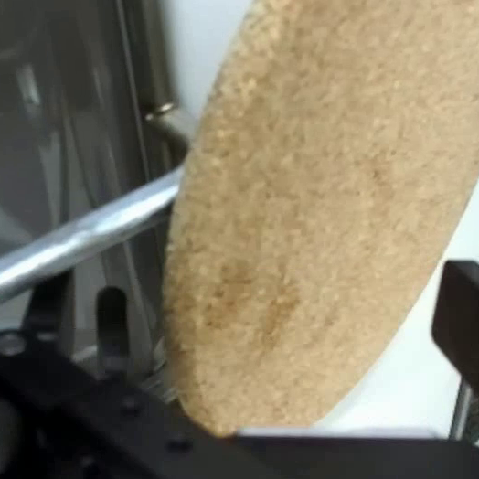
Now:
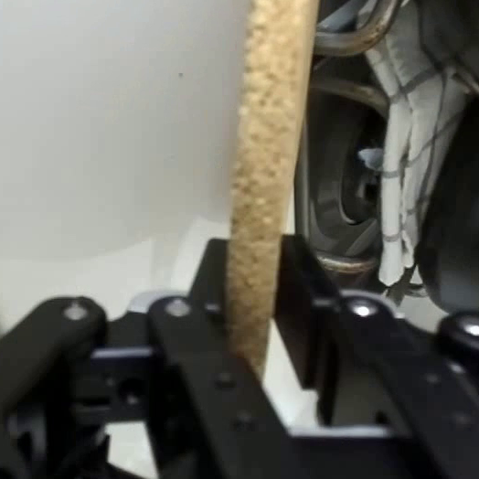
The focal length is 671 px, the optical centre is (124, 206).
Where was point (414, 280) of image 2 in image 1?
out of view
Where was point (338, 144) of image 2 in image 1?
out of view
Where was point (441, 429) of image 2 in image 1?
on the gripper
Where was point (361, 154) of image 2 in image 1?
out of view
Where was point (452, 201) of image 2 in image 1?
out of view
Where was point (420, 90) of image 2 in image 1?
out of view
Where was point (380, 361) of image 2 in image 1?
on the gripper
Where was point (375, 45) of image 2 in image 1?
out of view
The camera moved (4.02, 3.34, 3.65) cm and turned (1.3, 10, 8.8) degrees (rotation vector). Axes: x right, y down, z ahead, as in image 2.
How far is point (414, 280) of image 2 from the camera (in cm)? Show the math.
Same point in image 1: out of view, so can't triangulate
Depth ≈ 37.5 cm
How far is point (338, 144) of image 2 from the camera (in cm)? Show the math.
Same point in image 1: out of view, so can't triangulate
Depth ≈ 36.6 cm
